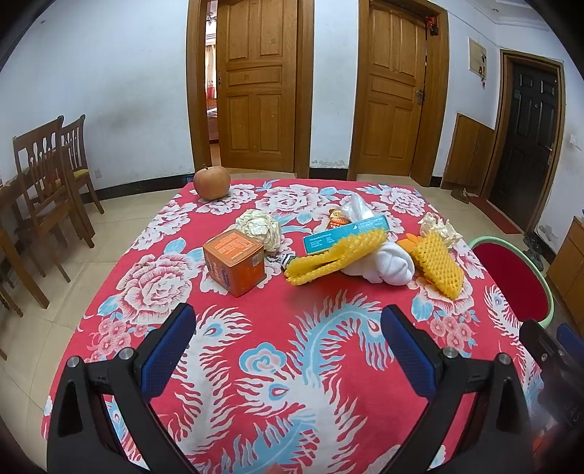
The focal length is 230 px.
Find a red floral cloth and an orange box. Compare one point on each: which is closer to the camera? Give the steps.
Red floral cloth: at (288, 376), depth ≈ 15.6 cm
Orange box: at (234, 257), depth ≈ 20.6 cm
Compare the depths: 15.6 < 20.6
Closer to the camera: red floral cloth
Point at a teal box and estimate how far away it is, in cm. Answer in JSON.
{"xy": [317, 242], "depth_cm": 22.3}
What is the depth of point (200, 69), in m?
1.287
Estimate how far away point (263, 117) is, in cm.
180.8
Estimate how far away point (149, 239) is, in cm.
29.9
